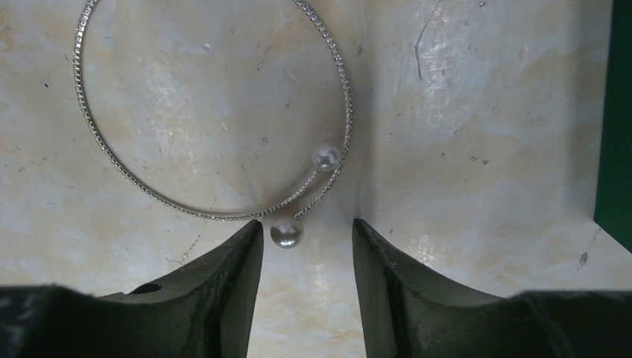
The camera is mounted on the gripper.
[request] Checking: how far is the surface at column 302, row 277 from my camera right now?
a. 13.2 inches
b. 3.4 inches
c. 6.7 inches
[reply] c
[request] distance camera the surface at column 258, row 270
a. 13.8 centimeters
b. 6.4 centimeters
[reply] a
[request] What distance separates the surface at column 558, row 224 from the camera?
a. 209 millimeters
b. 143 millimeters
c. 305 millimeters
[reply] b
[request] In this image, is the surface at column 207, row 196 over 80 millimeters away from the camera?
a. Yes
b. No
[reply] a
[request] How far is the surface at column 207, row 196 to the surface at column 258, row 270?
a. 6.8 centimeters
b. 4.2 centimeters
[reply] b
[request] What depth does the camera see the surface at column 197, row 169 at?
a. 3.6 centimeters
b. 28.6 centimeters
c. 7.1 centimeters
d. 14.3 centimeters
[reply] d
